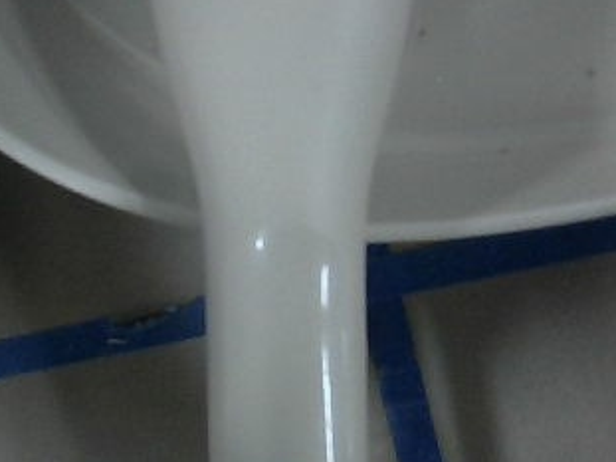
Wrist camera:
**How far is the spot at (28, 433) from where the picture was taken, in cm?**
22.5 centimeters

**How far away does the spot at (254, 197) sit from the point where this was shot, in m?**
0.135 meters

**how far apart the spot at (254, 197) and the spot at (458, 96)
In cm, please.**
7.1 centimeters

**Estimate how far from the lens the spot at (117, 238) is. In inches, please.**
8.3 inches

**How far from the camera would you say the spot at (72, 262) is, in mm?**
214 millimeters

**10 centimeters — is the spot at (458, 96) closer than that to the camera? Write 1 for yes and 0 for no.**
0

